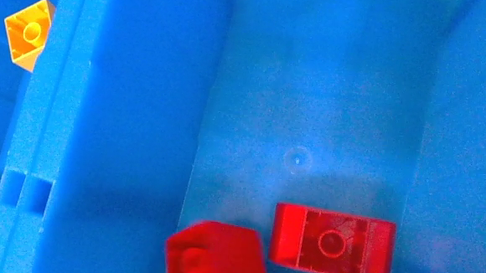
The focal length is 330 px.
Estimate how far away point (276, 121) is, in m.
0.199
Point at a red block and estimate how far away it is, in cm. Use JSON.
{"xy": [343, 246], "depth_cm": 16.0}
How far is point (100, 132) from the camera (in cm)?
11.5
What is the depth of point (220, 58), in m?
0.206
